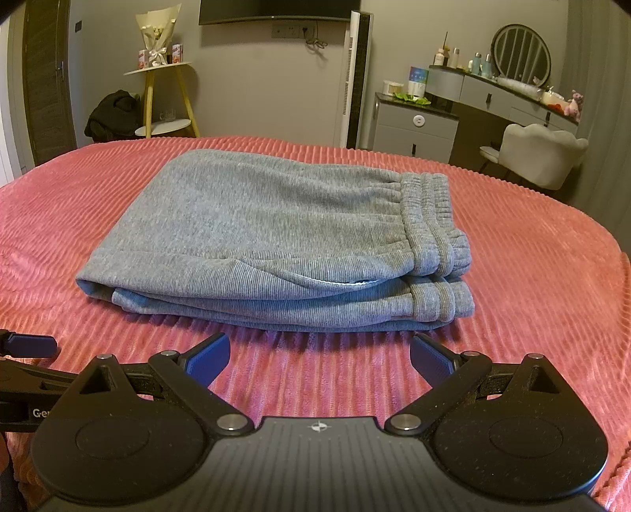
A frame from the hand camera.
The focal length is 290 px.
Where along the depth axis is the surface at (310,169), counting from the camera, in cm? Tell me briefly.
The distance from the camera to the surface at (310,169) is 29.9 cm.
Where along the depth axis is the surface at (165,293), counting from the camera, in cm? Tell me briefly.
The distance from the camera to the surface at (165,293) is 18.2 cm.
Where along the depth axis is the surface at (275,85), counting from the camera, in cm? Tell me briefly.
The distance from the camera to the surface at (275,85) is 157.2 cm.
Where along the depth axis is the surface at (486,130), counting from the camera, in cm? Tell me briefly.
The distance from the camera to the surface at (486,130) is 121.6 cm.
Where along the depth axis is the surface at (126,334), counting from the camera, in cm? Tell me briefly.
The distance from the camera to the surface at (126,334) is 19.3 cm.
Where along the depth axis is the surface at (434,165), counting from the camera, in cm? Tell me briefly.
The distance from the camera to the surface at (434,165) is 54.2 cm.
